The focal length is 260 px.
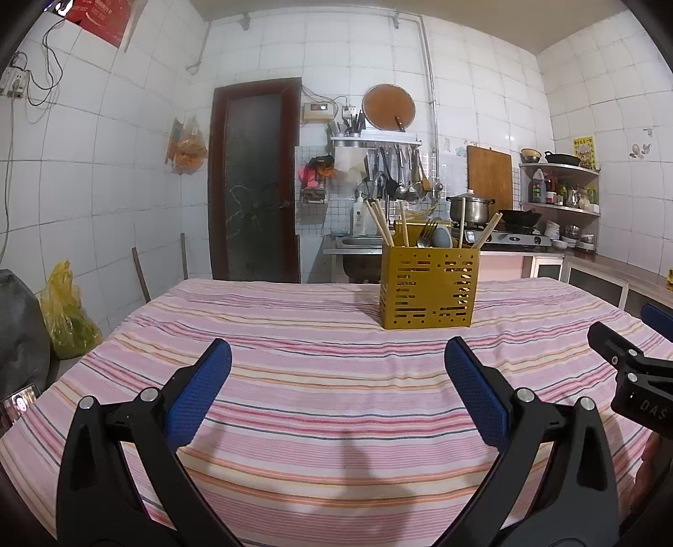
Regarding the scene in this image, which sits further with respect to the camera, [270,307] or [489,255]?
[489,255]

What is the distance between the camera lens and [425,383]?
25.4 centimetres

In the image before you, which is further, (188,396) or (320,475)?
(320,475)

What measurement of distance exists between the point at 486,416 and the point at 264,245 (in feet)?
5.796

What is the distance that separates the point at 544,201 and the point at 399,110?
1306 millimetres

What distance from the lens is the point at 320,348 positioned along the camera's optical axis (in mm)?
331

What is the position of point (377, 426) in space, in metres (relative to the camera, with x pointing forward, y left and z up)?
(0.197, -0.036, -0.139)

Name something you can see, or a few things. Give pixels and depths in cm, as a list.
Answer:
- desk (295, 378): 26.4 cm
- spoon (442, 237): 41.3 cm
- yellow caddy (429, 288): 37.8 cm

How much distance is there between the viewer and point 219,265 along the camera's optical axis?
174.7 centimetres

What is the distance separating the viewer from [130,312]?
1059mm

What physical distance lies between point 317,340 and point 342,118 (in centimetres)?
158.7

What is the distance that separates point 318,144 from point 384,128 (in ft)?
1.496

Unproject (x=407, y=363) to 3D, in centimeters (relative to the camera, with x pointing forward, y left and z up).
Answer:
(29.2, -8.6, -11.6)

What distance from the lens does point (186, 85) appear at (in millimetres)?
1362

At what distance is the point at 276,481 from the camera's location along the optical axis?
0.445 ft

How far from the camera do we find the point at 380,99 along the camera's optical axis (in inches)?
58.37

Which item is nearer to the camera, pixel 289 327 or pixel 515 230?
pixel 289 327

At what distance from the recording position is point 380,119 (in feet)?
4.987
